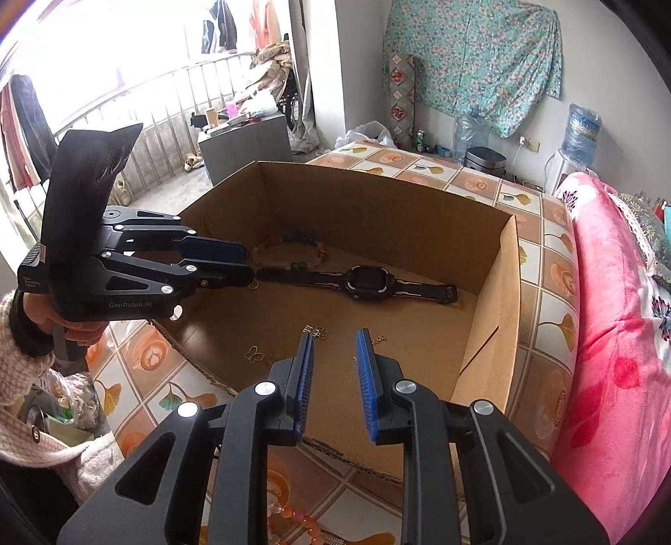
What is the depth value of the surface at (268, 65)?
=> 145.5 cm.
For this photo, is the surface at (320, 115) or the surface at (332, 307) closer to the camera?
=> The surface at (332, 307).
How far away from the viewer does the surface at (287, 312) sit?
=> 27.5 cm.
